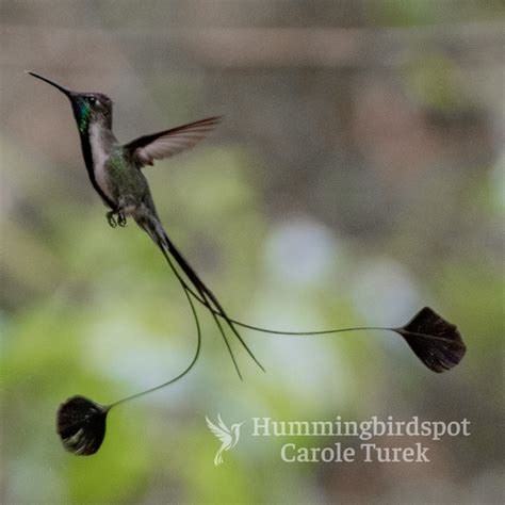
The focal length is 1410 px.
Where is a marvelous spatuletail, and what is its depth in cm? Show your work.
Location: (140, 206)
Edges: (31, 75), (446, 369)
Size in the image = √((446 - 31)² + (369 - 75)²) = 509 px
Physical size ≈ 15.5 cm
Distance = focal length · physical size / size in the image = 1410 · 15.5 / 509 = 42.9 cm
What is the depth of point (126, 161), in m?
0.429
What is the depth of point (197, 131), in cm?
42.3
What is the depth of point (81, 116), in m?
0.418
